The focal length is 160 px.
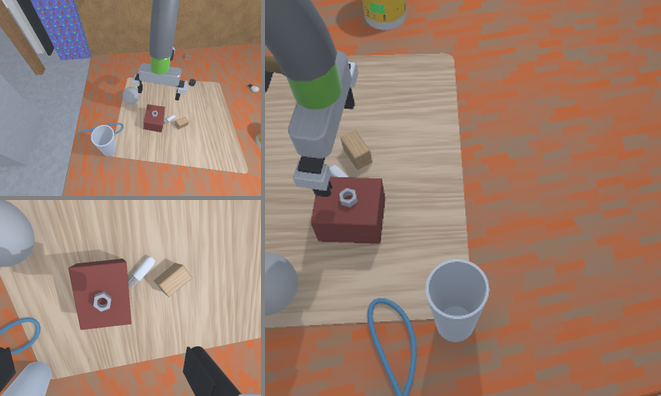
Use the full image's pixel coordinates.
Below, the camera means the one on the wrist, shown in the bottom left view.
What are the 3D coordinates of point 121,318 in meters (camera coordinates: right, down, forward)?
(-0.013, 0.026, 0.209)

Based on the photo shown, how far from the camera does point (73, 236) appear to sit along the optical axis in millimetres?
221

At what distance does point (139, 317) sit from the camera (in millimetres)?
270

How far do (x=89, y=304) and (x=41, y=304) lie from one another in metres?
0.098

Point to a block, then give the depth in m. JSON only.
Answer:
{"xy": [172, 279], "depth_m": 0.225}

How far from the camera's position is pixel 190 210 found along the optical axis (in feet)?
0.760

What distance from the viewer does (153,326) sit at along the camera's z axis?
278 mm

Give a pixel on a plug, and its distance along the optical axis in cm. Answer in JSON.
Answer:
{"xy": [141, 272], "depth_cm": 23.5}

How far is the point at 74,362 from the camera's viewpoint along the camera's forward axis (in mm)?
280

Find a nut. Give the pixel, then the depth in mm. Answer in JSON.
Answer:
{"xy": [100, 306], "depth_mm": 194}

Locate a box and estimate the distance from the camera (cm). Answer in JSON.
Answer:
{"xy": [98, 283], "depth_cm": 19.2}

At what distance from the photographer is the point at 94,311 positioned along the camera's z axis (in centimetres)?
20.1

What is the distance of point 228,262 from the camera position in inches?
10.29

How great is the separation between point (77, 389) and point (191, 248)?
31.5 centimetres

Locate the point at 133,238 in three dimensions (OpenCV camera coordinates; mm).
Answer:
(3, -83, 233)

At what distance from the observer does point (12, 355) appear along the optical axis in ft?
0.865
